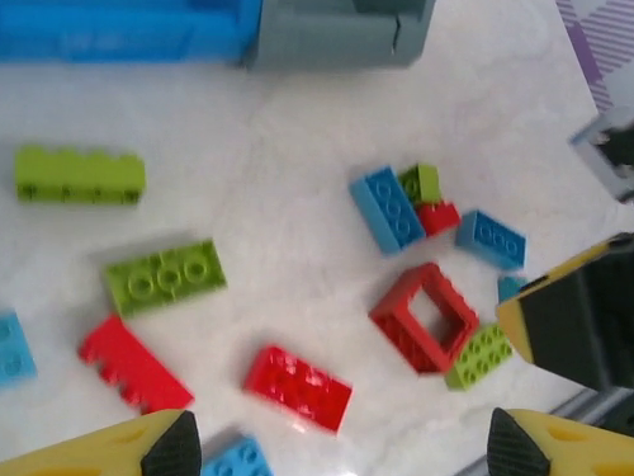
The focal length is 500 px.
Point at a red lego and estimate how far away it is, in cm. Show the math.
Pixel: (151, 389)
Edges: (119, 388), (152, 356)
Apparent size = √((152 − 119)² + (388 − 356)²) = 46 px
Physical size ≈ 2.2 cm
Distance = focal length × physical size / apparent size = 500 × 2.2 / 46 = 23.9 cm
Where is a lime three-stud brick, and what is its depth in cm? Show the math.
Pixel: (160, 278)
Edges: (112, 292), (219, 260)
Apparent size = √((219 − 112)² + (292 − 260)²) = 112 px
Physical size ≈ 6.2 cm
Distance = focal length × physical size / apparent size = 500 × 6.2 / 112 = 27.7 cm
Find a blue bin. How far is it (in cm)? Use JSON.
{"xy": [75, 17], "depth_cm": 26.0}
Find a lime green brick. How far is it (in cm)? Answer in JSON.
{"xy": [487, 350], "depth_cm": 40.1}
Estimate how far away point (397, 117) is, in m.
0.442
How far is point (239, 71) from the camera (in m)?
0.370
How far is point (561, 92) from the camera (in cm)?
59.6
